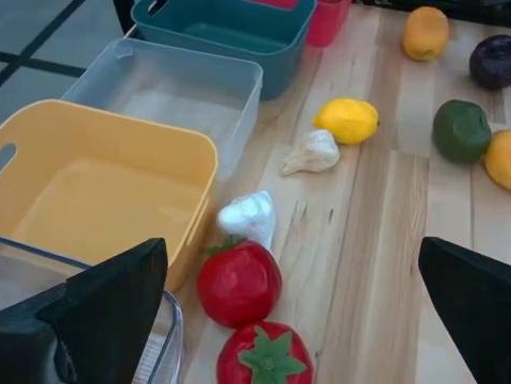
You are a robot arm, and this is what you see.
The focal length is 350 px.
[request] Is the red tomato located at x=241, y=277 wider than 100 mm in width?
[reply] no
[request] The red tomato located at x=241, y=277 is where the lemon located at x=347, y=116 has to end up. Which way does it move, left or right?
[reply] left
[request] Image-space vertical direction needed to move the lemon onto the red tomato located at x=241, y=277: up or down?
[reply] down
[request] The lemon is staying where it is; to get the red tomato located at x=241, y=277 there, must it go farther from the camera or closer to it?
[reply] farther
